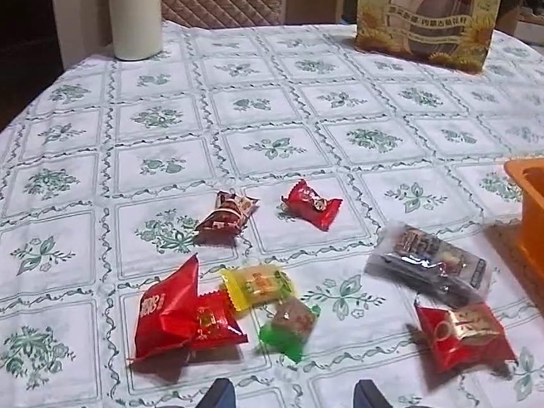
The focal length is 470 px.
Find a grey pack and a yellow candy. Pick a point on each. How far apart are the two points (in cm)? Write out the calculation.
Grey pack: at (427, 262), depth ≈ 30.3 cm
Yellow candy: at (257, 284), depth ≈ 29.1 cm
Offset in the image plane ≈ 11.2 cm
Depth offset = 30.3 - 29.1 = 1.2 cm
Total distance = √(offset in the image plane² + depth offset²) = √(11.2² + 1.2²) = 11.3 cm
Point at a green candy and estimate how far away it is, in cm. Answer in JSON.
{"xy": [287, 325], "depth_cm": 26.5}
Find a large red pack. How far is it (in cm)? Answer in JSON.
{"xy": [175, 310], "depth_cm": 25.5}
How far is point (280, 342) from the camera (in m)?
0.269
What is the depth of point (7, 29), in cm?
217.5
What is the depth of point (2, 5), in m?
2.055
